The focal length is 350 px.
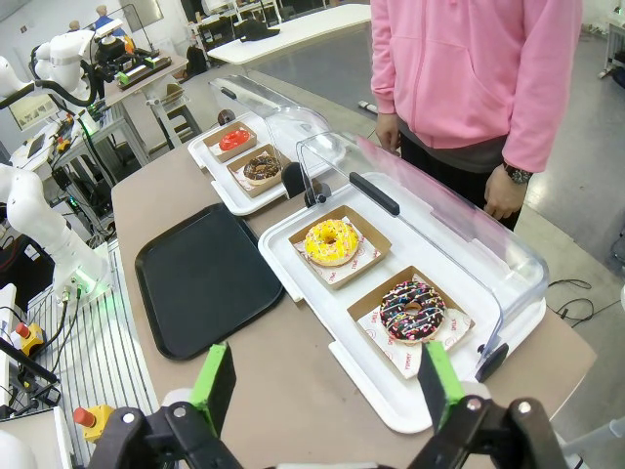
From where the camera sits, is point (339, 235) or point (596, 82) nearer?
point (339, 235)

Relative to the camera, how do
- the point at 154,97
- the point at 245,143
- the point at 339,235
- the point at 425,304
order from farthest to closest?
the point at 154,97 → the point at 245,143 → the point at 339,235 → the point at 425,304

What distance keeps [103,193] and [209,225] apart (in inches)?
85.80

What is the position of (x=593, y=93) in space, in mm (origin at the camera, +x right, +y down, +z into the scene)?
(2430, -1290, 2150)

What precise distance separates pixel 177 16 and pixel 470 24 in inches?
208.76

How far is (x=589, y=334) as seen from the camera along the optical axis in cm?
107.8

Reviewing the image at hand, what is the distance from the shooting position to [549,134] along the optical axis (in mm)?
460

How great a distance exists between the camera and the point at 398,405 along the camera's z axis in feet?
1.384

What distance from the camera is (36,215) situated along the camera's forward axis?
26.99 inches

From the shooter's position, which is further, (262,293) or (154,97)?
(154,97)

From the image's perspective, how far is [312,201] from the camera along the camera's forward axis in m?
0.678

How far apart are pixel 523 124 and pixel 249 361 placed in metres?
0.582

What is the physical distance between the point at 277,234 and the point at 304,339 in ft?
0.728

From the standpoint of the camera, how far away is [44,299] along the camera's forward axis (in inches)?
36.70

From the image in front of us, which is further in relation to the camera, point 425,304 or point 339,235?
point 339,235

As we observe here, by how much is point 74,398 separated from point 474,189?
1.106 meters

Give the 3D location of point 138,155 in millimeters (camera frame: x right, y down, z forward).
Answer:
(-1103, -545, 1992)

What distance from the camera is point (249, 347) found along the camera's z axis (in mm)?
545

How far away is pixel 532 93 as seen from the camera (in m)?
0.437

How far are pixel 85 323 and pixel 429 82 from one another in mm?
1047

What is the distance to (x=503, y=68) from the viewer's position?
18.53 inches

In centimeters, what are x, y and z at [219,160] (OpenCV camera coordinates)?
(-25.9, -22.5, 93.3)

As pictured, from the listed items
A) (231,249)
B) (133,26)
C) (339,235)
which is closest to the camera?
(339,235)
